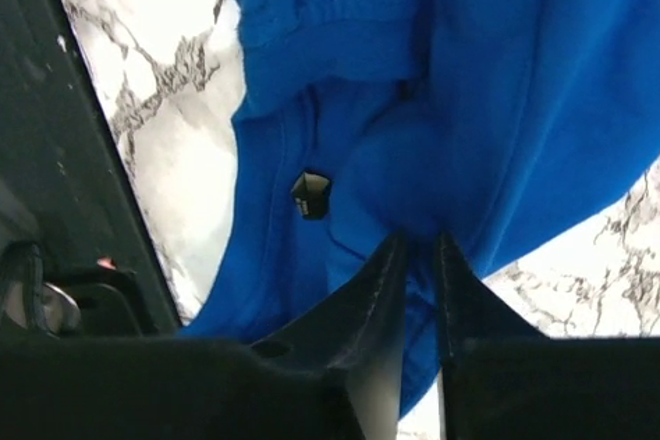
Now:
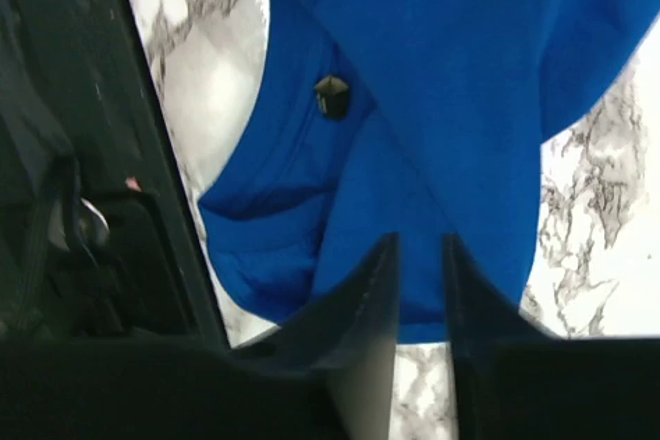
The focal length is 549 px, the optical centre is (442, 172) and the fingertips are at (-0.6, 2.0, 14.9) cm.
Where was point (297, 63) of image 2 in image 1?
[274, 156]
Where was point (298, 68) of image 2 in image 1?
[275, 160]
